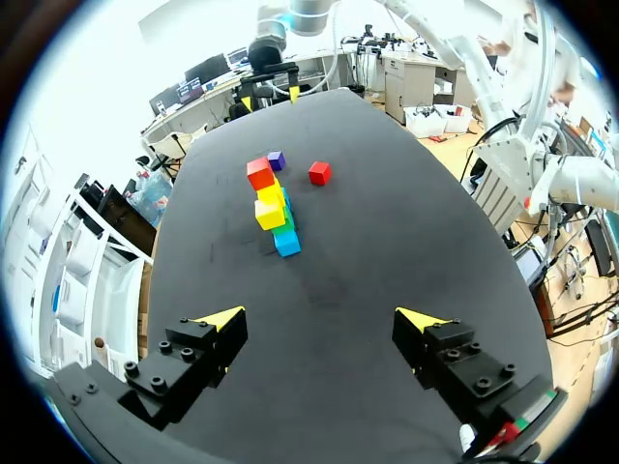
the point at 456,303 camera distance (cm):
22.4
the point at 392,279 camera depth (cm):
26.4
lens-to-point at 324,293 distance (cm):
27.0
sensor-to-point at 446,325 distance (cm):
7.9
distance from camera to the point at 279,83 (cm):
206.2
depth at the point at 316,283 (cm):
27.9
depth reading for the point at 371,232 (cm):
30.8
